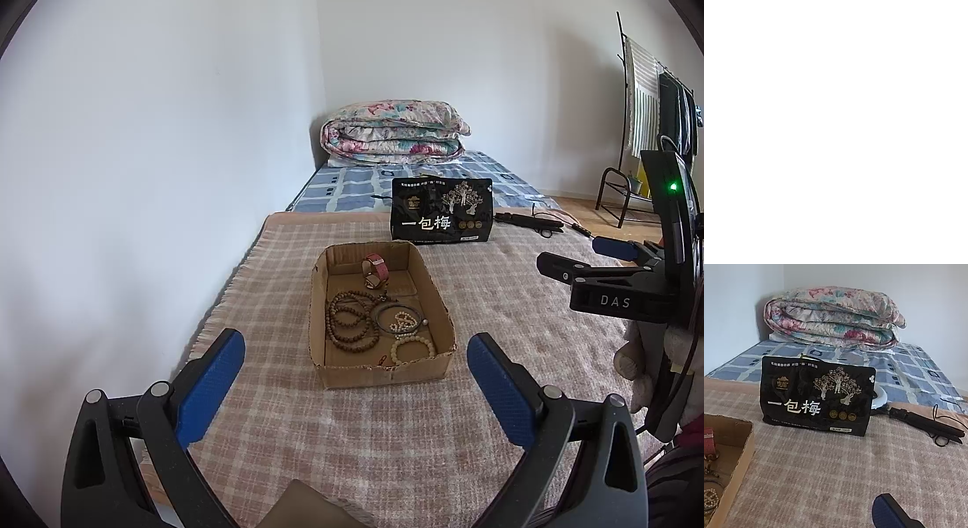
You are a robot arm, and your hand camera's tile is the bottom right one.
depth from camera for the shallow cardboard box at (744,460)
331 mm
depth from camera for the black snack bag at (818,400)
482 mm
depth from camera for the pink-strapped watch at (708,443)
329 mm
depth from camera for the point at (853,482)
376 mm
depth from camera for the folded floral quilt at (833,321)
1186 mm
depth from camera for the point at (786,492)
334 mm
